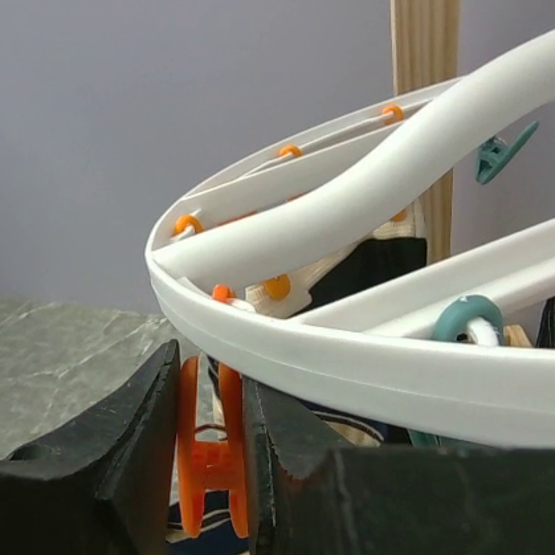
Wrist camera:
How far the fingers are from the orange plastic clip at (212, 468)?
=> Approximately 3.0 cm.
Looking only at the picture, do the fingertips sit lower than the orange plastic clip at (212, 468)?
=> No.
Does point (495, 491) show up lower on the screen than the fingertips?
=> Yes.
